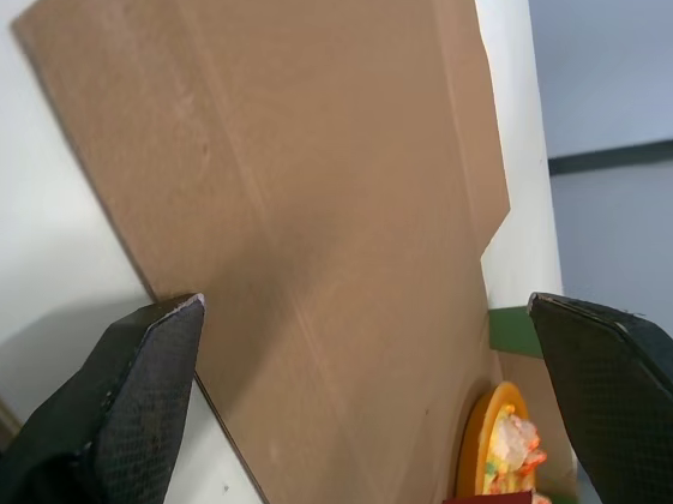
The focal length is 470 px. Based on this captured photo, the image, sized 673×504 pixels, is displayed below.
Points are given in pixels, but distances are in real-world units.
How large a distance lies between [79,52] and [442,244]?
0.201 metres

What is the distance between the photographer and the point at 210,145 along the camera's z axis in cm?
10.6

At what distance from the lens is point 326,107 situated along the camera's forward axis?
0.151 meters

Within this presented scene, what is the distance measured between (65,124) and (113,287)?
0.099 feet

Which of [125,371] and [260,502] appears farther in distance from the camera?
[260,502]

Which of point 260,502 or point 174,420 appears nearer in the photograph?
point 174,420

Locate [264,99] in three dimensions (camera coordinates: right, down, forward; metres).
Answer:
(-0.019, -0.039, 0.123)

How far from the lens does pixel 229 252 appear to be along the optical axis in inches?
4.38

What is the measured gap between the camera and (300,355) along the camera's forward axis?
0.442 feet

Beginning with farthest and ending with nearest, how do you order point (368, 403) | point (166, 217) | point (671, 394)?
point (368, 403) > point (166, 217) > point (671, 394)

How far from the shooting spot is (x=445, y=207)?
26.0cm

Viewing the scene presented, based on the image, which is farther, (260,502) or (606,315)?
(260,502)

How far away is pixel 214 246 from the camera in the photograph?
107 mm

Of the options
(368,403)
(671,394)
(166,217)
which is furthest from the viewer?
(368,403)

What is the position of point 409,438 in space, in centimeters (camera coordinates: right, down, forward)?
(3.2, 8.2, 20.4)

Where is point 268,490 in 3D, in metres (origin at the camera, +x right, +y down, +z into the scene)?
(-0.018, 0.064, 0.124)

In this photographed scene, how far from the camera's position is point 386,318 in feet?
0.611

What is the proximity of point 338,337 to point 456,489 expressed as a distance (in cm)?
17.6

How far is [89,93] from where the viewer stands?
0.272 feet

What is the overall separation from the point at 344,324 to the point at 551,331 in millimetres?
75

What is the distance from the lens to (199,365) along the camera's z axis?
101 mm

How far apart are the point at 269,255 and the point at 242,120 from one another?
3.4 centimetres

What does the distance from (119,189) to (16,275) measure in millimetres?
23
